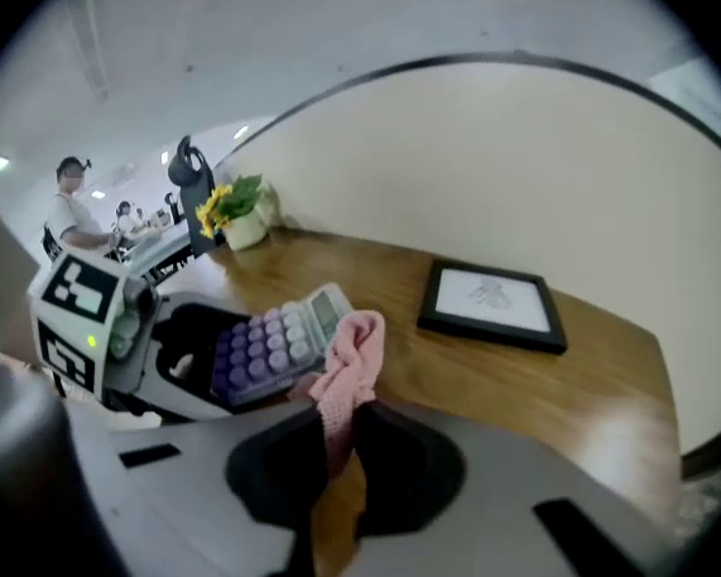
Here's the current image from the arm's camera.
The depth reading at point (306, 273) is 30.3 cm.
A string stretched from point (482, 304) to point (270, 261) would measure 36.5 cm.
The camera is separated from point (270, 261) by 36.1 cm.
